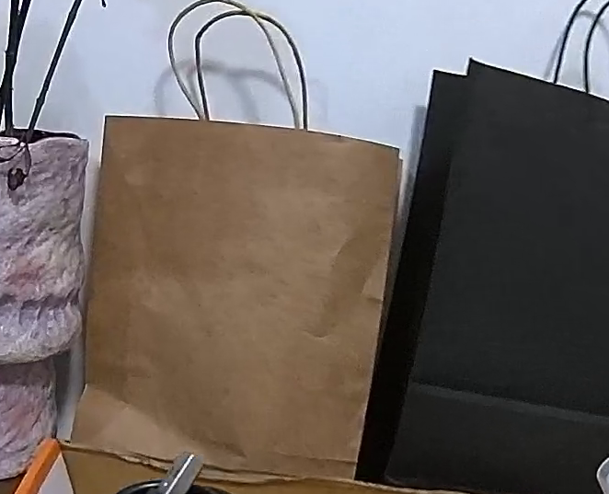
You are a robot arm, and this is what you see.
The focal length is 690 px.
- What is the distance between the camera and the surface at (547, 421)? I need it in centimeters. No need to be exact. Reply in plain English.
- I'd estimate 42 cm.
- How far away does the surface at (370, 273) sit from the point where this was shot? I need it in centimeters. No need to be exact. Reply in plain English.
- Roughly 46 cm from the viewpoint.
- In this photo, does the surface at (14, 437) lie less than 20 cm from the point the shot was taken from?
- No
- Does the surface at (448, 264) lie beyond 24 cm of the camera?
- Yes
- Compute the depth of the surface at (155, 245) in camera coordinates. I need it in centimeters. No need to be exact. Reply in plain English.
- About 46 cm from the camera.
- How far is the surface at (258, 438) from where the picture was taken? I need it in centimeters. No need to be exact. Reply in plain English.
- Maybe 45 cm.
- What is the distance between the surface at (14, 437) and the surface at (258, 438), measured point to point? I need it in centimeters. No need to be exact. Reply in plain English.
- They're about 17 cm apart.
